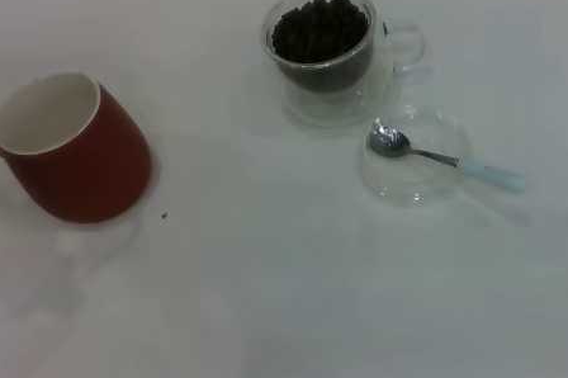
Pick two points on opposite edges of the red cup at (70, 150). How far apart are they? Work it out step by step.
Actual size ≈ 8.9 cm
Opposite edges: (23, 186), (124, 110)
Apparent size = √((124 - 23)² + (186 - 110)²) = 126 px
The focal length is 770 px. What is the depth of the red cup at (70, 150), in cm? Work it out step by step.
Depth = focal length × actual size / apparent size = 770 × 8.9 / 126 = 54.4 cm
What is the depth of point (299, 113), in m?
0.620
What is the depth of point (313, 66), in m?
0.559
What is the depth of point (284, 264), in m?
0.548
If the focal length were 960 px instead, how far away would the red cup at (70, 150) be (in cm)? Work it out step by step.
Depth = focal length × actual size / apparent size = 960 × 8.9 / 126 = 67.8 cm
